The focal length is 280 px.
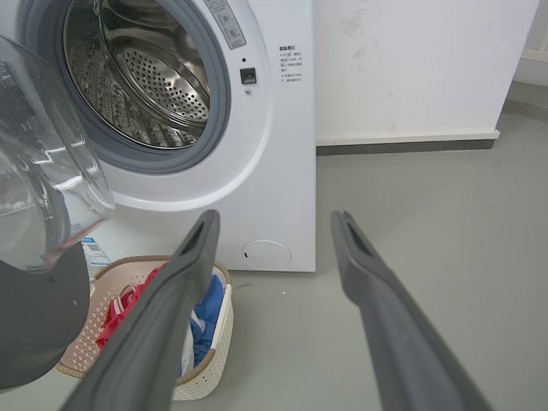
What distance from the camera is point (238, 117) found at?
0.460 meters

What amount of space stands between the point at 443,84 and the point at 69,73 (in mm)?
1048

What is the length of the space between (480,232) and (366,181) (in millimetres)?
366

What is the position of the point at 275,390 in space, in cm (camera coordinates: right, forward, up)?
(0.2, 52.4, -34.6)

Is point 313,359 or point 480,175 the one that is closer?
point 313,359

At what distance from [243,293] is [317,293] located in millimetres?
178

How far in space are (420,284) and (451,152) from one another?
66.1cm

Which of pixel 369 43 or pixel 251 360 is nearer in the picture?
pixel 251 360

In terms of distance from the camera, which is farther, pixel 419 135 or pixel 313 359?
pixel 419 135

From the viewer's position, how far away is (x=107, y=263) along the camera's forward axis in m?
0.741

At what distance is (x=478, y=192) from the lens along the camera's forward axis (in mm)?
891

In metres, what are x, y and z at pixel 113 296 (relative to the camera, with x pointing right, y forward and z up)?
(-0.350, 0.606, -0.199)

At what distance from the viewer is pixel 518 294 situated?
24.50 inches

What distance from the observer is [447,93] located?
94.8cm

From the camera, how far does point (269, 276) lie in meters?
0.720

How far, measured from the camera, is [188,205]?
57.9cm

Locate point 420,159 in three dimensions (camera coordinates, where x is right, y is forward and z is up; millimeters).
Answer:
(550, 1061, 174)

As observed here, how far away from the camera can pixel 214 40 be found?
39.0 cm

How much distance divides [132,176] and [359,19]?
784 millimetres

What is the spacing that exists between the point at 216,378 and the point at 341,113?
892mm

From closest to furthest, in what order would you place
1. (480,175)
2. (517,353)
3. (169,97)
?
(517,353) < (169,97) < (480,175)

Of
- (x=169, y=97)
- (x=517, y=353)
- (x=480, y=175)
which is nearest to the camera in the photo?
(x=517, y=353)

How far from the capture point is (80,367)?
47.1 centimetres
